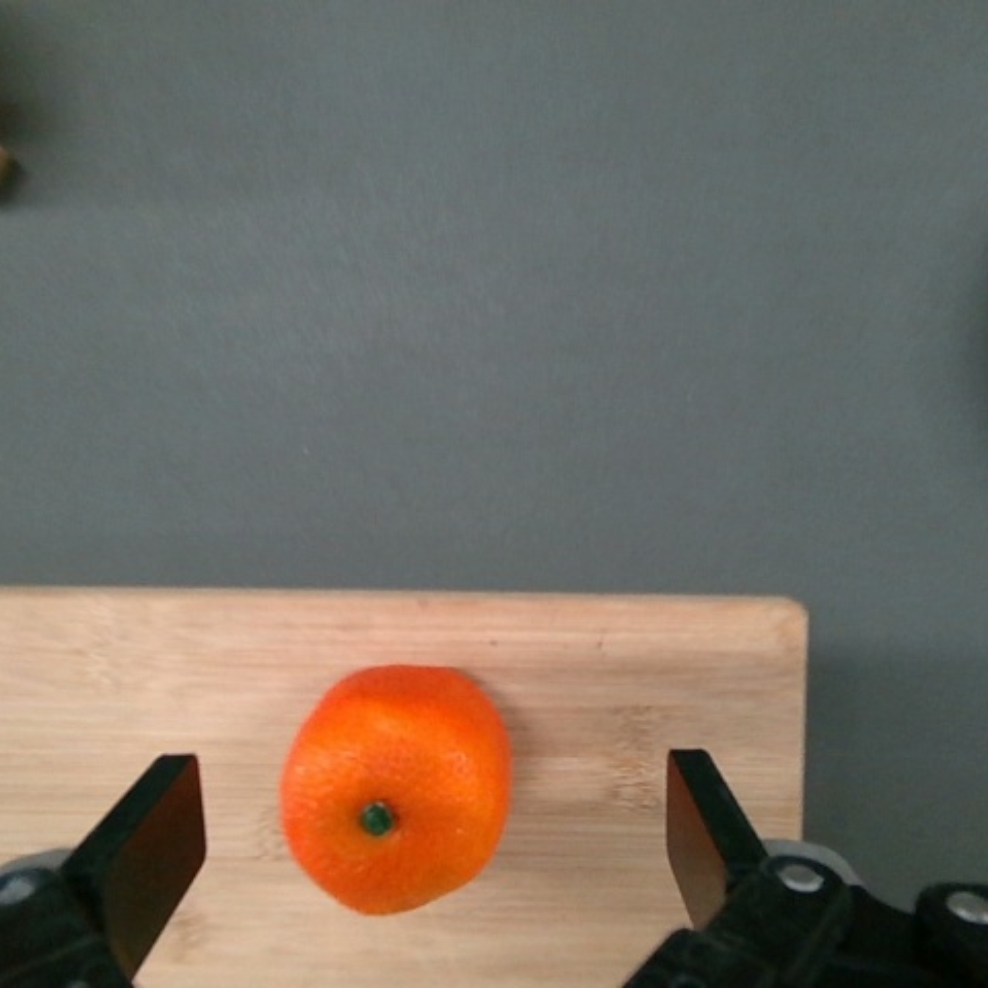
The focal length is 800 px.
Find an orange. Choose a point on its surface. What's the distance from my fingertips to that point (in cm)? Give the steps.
Where the fingertips would meet: at (437, 804), depth ≈ 16.4 cm
Orange: at (396, 772), depth ≈ 22.0 cm
Ahead = object depth − fingertip depth = 22.0 − 16.4 = 5.6 cm
Right of the fingertips ≈ -1.5 cm
Down from the fingertips ≈ 1.3 cm
Total distance = √(ahead² + right² + down²) = √(5.6² + (-1.5)² + 1.3²) = 5.9 cm
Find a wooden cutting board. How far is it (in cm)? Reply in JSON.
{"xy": [9, 711], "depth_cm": 27.7}
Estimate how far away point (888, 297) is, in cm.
27.6
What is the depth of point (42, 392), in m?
0.284
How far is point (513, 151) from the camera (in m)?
0.277
